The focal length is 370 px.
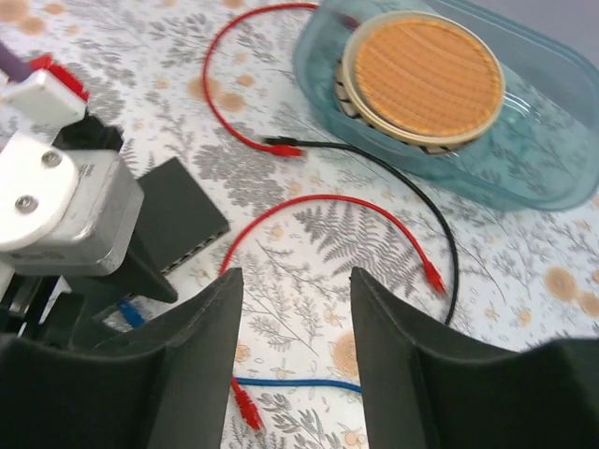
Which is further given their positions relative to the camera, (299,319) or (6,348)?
(299,319)

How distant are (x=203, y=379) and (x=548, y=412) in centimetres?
7.2

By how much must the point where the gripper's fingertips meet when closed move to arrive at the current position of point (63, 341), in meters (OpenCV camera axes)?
(-0.118, 0.038, 0.034)

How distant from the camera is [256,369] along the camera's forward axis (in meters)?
0.362

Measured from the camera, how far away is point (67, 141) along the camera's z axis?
22.2 cm

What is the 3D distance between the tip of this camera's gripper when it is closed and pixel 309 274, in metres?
0.253

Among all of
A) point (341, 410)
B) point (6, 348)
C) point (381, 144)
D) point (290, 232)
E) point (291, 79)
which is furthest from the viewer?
point (291, 79)

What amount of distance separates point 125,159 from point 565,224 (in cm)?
54.2

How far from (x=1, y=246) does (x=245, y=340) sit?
0.249 m

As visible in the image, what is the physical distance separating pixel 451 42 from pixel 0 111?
1.815 ft

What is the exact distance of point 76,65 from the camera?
0.458 meters

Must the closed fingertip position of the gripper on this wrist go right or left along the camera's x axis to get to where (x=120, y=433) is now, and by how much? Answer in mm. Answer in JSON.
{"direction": "left", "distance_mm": 26}

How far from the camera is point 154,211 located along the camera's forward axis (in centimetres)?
37.9

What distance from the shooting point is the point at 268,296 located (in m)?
0.387

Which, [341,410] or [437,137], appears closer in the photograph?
[341,410]

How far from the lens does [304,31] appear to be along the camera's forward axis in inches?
16.28

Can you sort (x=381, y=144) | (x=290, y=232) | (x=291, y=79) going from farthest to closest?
(x=291, y=79) → (x=290, y=232) → (x=381, y=144)

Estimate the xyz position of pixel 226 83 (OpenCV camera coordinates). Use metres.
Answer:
(-0.094, -0.187, 0.473)

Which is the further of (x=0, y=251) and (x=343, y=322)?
(x=343, y=322)

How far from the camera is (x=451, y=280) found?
417 millimetres

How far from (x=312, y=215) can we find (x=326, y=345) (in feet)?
0.471

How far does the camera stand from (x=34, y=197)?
0.539ft

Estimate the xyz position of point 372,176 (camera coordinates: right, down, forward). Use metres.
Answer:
(0.088, -0.064, 0.450)

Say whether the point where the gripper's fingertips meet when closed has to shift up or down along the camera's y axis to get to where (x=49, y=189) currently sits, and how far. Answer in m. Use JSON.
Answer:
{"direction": "up", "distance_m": 0.037}

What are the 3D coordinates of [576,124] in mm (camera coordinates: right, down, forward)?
(390, -147, 513)

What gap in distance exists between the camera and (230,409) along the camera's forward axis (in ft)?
1.139

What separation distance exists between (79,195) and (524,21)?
1.956ft
